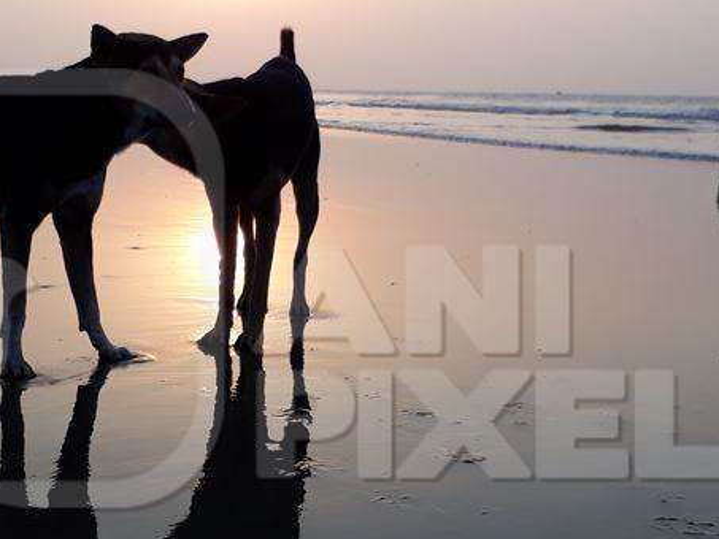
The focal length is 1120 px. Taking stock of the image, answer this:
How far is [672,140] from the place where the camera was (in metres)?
32.8

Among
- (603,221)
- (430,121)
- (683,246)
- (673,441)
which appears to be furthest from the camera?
(430,121)

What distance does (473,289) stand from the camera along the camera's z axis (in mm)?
8803

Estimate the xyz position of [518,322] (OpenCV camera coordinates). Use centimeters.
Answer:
(107, 36, 765)

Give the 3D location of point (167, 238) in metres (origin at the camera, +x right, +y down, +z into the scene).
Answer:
(-1.93, -0.31, 11.18)

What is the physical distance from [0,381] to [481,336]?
9.86 ft

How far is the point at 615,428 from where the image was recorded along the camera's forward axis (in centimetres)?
540

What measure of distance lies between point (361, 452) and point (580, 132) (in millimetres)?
33978

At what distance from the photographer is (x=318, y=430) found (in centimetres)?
531

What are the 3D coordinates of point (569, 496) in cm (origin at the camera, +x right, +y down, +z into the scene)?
(83, 91, 452)

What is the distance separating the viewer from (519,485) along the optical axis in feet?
15.2

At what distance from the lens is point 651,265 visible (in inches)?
403

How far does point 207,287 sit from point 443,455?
4.15 m

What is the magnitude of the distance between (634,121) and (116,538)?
45.8m

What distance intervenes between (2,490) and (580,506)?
228 centimetres

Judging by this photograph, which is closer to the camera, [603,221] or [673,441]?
[673,441]

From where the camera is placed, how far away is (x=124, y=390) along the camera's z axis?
5851mm

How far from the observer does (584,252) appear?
10813mm

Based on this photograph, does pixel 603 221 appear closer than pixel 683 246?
No

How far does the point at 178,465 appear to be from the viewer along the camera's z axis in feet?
15.8

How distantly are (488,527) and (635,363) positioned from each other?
2741 millimetres

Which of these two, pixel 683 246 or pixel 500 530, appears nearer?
pixel 500 530

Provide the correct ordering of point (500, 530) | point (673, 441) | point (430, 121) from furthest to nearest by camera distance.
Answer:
point (430, 121) > point (673, 441) > point (500, 530)
